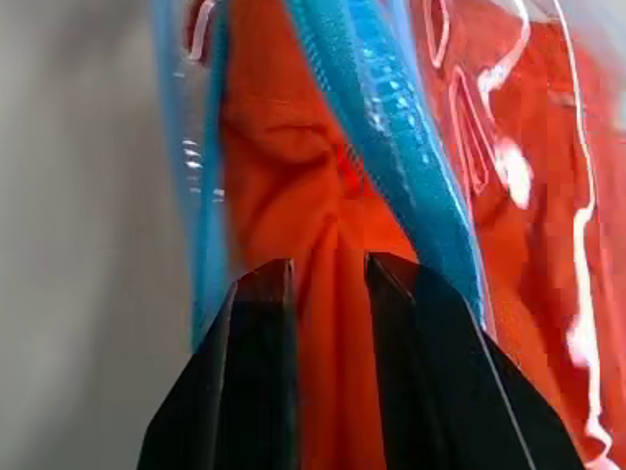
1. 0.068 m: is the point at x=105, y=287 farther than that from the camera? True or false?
true
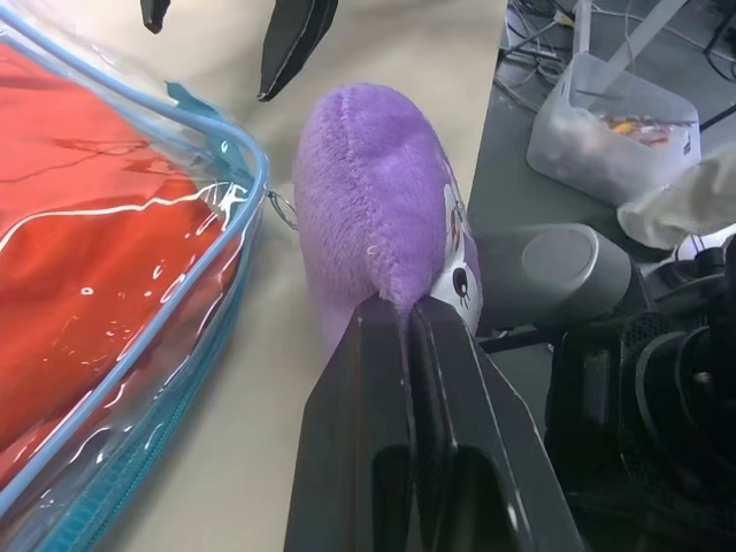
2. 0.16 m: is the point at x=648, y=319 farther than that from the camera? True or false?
true
